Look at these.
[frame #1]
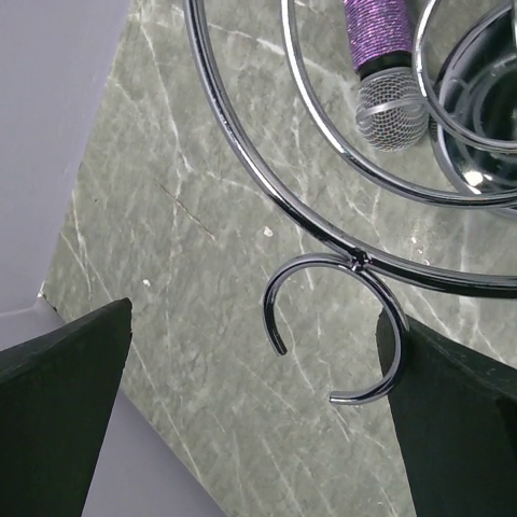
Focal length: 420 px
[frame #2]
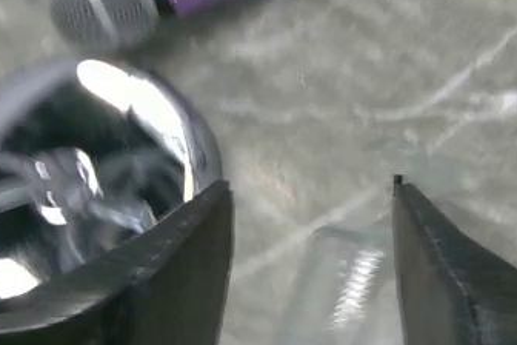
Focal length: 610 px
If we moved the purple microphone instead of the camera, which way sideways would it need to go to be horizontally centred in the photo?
Right.
